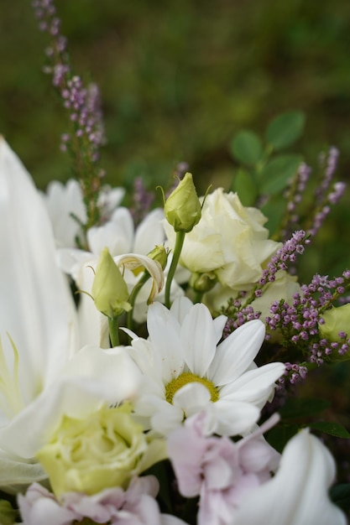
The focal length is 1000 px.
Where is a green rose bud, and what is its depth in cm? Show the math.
Pixel: (97, 451)
Opposite edges: (42, 465), (163, 439)
Size in the image = √((163 − 42)² + (465 − 439)²) = 124 px
Real size ≈ 4.4 cm
Distance from the camera = focal length × real size ÷ size in the image = 1000 × 4.4 ÷ 124 = 35.5 cm
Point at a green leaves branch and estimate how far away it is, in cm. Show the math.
Pixel: (268, 163)
Opposite edges: (269, 229), (280, 114)
Size in the image = √((280 − 269)² + (229 − 114)²) = 116 px
Real size ≈ 6.7 cm
Distance from the camera = focal length × real size ÷ size in the image = 1000 × 6.7 ÷ 116 = 57.8 cm
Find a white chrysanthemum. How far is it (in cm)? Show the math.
Pixel: (201, 369)
Opposite edges: (133, 340), (268, 397)
Size in the image = √((268 − 133)² + (397 − 340)²) = 147 px
Real size ≈ 5.7 cm
Distance from the camera = focal length × real size ÷ size in the image = 1000 × 5.7 ÷ 147 = 38.8 cm
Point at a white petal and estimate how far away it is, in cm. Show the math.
Pixel: (165, 340)
Opposite edges: (156, 302), (175, 376)
Size in the image = √((175 − 156)² + (376 − 302)²) = 76 px
Real size ≈ 3.0 cm
Distance from the camera = focal length × real size ÷ size in the image = 1000 × 3.0 ÷ 76 = 39.5 cm
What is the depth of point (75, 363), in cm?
37.2
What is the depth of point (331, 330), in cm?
40.8
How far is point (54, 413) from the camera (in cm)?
35.8
